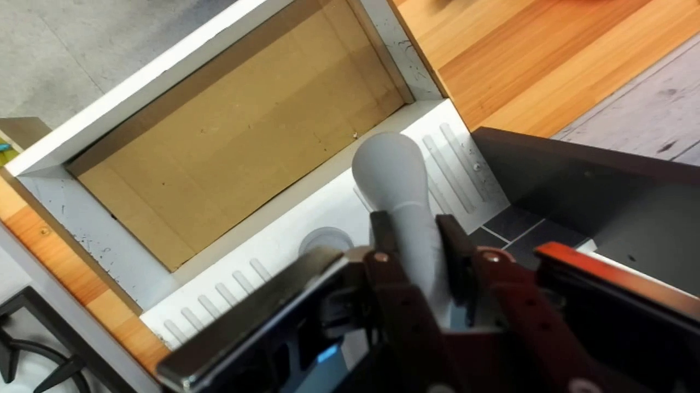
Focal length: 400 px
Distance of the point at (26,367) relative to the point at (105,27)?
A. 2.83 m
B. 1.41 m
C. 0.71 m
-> C. 0.71 m
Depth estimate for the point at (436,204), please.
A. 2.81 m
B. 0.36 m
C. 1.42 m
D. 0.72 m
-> B. 0.36 m
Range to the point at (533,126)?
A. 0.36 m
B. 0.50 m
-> A. 0.36 m
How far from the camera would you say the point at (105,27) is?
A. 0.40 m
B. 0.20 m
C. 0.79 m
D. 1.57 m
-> C. 0.79 m
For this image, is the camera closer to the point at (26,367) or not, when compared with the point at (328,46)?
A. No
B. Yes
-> B. Yes
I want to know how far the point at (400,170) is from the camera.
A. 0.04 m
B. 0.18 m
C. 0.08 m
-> B. 0.18 m
